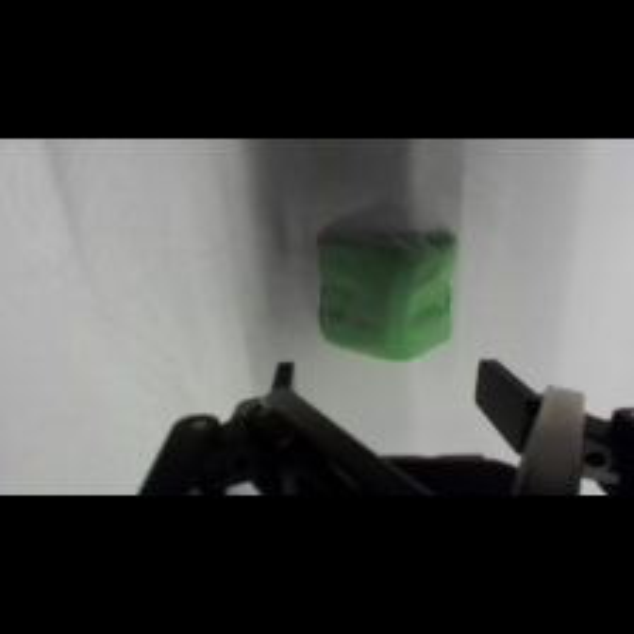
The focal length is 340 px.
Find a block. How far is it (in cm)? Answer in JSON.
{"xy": [386, 292], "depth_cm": 21.3}
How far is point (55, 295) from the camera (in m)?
0.24
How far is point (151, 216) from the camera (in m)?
0.23
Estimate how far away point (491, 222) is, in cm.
24.2
